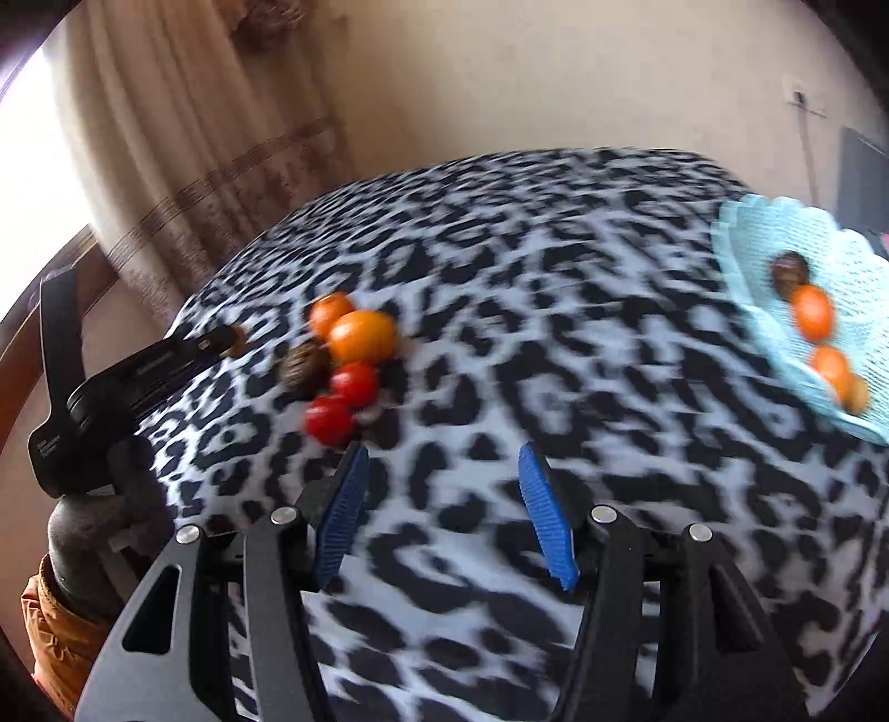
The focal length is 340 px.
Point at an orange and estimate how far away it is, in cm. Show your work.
Position in the image: (361, 336)
Edge pixels: (326, 338), (398, 338)
Apparent span = 398 - 326 = 72 px
Physical span ≈ 4.9 cm
Depth = focal length * physical span / apparent span = 340 * 4.9 / 72 = 23.1 cm
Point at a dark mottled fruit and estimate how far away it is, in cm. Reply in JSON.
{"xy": [304, 364], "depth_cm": 22.2}
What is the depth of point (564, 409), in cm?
16.9
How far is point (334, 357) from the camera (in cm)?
22.9
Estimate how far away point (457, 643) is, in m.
0.106
